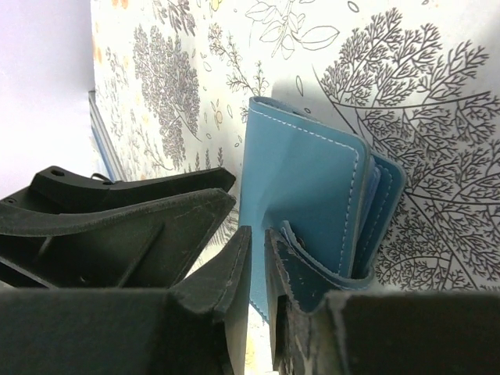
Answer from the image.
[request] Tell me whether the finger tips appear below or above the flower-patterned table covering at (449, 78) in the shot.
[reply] below
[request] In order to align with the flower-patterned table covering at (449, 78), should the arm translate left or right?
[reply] right
